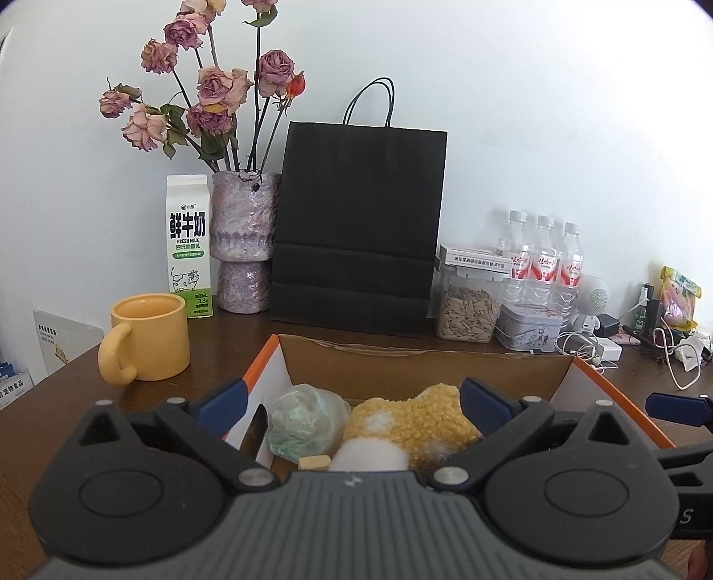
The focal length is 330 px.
- Does point (328,111) lie beyond 800 millimetres of the camera?
- No
- Does point (229,406) lie beyond 200 millimetres of the camera?
- No
- Does point (469,98) lie beyond 1100 millimetres of the camera?
- No
- Does point (254,437) lie beyond 400 millimetres of the camera?
- No
- Does point (539,338) lie beyond 900 millimetres of the camera?
- No
- Does point (485,345) lie beyond 300 millimetres of the camera?
- Yes
